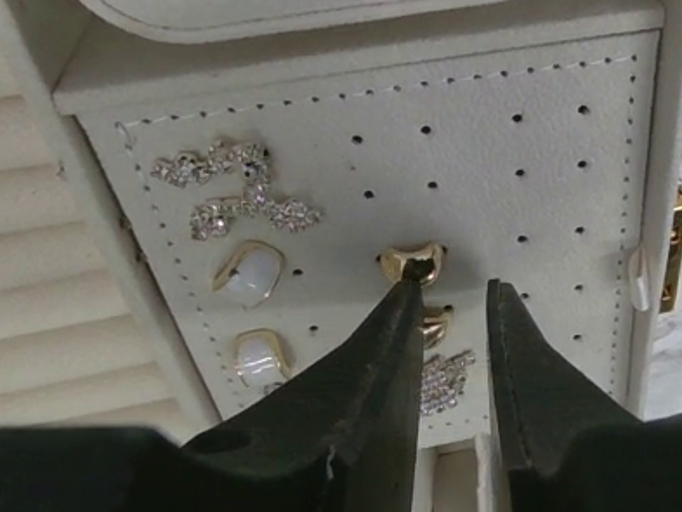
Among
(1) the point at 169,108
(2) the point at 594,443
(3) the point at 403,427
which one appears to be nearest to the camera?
(2) the point at 594,443

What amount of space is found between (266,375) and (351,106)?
2.56 inches

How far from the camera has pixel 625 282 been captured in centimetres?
15.4

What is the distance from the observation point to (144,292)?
15.2 centimetres

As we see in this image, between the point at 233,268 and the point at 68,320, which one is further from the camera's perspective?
the point at 68,320

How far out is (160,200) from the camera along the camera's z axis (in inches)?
5.47

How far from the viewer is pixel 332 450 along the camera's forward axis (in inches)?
2.77

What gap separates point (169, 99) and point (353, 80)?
2.9 cm

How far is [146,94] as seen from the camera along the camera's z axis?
0.401ft

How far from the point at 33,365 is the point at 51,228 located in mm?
36

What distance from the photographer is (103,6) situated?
104 millimetres

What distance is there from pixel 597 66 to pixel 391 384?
66mm

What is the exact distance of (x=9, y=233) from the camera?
0.15m

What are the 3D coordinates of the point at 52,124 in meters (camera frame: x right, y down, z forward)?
(-0.043, -0.021, 0.125)

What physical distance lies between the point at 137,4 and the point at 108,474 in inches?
3.23

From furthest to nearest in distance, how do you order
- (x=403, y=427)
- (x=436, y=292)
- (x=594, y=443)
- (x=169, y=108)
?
(x=436, y=292), (x=169, y=108), (x=403, y=427), (x=594, y=443)

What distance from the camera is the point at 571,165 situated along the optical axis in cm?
13.5

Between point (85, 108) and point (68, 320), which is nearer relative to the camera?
point (85, 108)

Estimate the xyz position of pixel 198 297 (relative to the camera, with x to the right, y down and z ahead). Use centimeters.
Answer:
(-2.6, 0.8, 15.4)

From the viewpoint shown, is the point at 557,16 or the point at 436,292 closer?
the point at 557,16

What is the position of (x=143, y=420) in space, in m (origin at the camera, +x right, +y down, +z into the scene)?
(-0.044, 0.038, 0.188)

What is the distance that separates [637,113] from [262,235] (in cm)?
7.2

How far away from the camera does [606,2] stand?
11.7 centimetres
